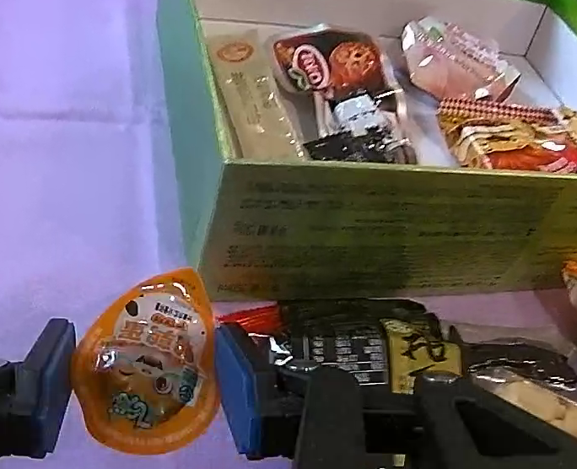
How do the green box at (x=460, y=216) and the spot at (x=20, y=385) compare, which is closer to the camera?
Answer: The spot at (x=20, y=385).
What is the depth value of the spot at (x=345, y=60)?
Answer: Around 13.1 inches.
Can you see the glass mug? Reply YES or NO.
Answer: NO.
